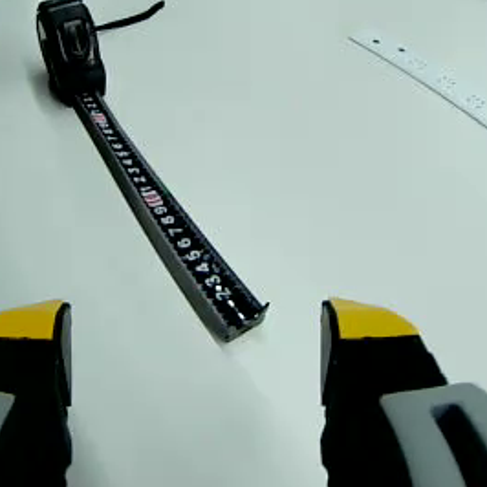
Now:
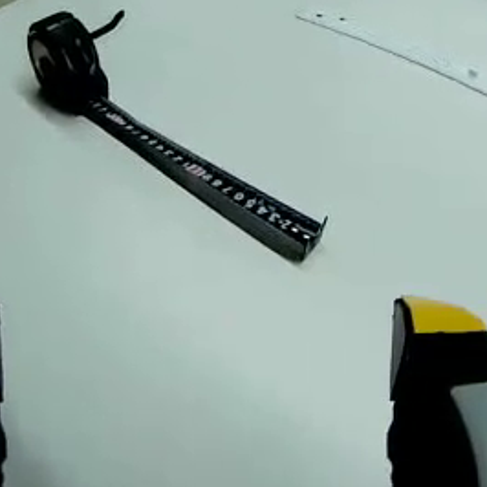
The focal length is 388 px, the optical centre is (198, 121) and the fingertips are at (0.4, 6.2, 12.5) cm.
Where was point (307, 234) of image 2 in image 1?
[242, 314]
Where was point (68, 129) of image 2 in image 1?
[55, 119]
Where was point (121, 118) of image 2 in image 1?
[106, 118]
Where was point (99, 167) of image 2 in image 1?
[68, 169]
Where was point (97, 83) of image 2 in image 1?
[92, 75]
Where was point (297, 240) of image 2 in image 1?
[225, 319]
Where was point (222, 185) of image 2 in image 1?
[172, 224]
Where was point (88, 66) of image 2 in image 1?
[83, 56]
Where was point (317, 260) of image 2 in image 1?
[247, 345]
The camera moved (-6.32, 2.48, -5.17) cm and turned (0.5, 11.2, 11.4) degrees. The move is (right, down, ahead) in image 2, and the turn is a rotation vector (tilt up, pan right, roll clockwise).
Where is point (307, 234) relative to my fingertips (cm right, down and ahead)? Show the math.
In image 1: (242, 314)
Lens distortion: noticeable, but triangulation still works here
Corrected for the turn = (242, 314) rotated by (-0.5, -11.2, -11.4) degrees = (204, 311)
Parallax in x = 204 - 307 = -103 px
Pixels from centre = 204 - 198 = 6 px
Depth = (focal length × move right - pixels from centre × move ahead) / parallax = (388 × (-6.32) - 6 × (-5.17)) / (-103) = (-2452.16 - (-31.02)) / (-103) = -2421.14 / (-103) = 23.5 cm
Right of the camera ≈ 7.0 cm
Down from the camera ≈ 7.2 cm
Offset = (right, down, depth) - fingertips = (7.0, 7.2, 23.5) - (0.4, 6.2, 12.5) = (6.6, 1.0, 11.0) cm
Between the fingers? no
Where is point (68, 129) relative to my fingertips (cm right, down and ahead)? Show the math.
In image 1: (55, 119)
Lens distortion: small
Corrected for the turn = (55, 119) rotated by (-0.5, -11.2, -11.4) degrees = (-36, 162)
Parallax in x = -36 - 68 = -104 px
Pixels from centre = -36 - 198 = -234 px
Depth = (focal length × move right - pixels from centre × move ahead) / parallax = (388 × (-6.32) - (-234) × (-5.17)) / (-104) = (-2452.16 - 1209.78) / (-104) = -3661.94 / (-104) = 35.2 cm
Right of the camera ≈ -12.2 cm
Down from the camera ≈ 0.7 cm
Offset = (right, down, depth) - fingertips = (-12.2, 0.7, 35.2) - (0.4, 6.2, 12.5) = (-12.6, -5.5, 22.7) cm
Between the fingers? no
